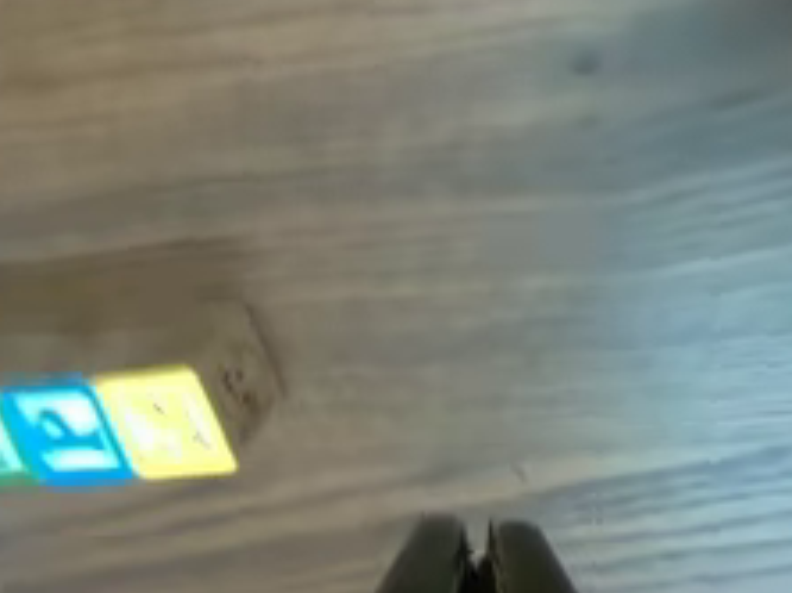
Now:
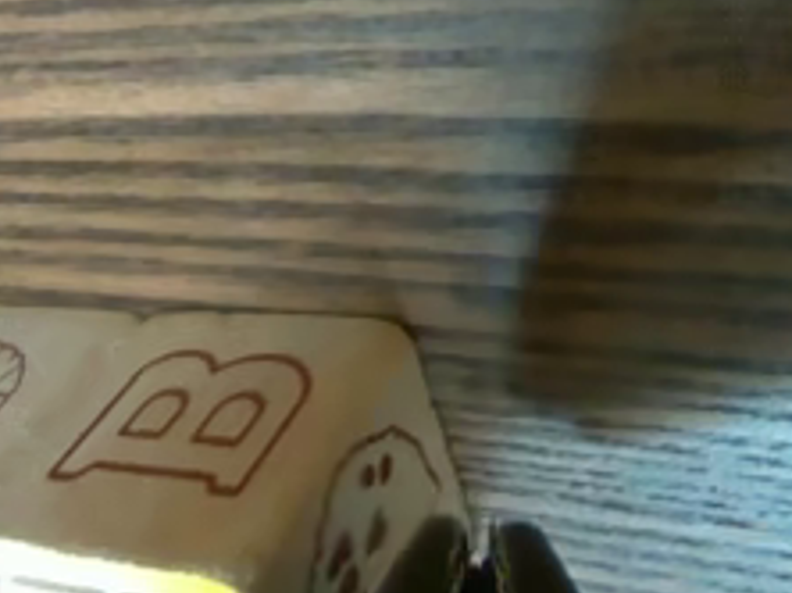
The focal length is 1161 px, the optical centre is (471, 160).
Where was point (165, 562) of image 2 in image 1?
[181, 366]
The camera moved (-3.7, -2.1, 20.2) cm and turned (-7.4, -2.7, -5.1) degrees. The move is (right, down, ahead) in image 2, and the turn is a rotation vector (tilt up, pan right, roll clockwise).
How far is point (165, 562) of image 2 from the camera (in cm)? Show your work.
Same point in image 1: (181, 366)
Lens distortion: small
Corrected for the turn = (181, 366) rotated by (7.4, 2.7, 5.1) degrees = (232, 189)
Shift in y = 189 − 562 = -373 px
Pixels from centre = 189 − 160 = 29 px
Depth = (focal length × move down − pixels from centre × move ahead) ÷ shift = (1161 × (-2.1) − 29 × 20.2) ÷ (-373) = (-2438.1 − 585.8) ÷ (-373) = -3023.9 ÷ (-373) = 8.1 cm
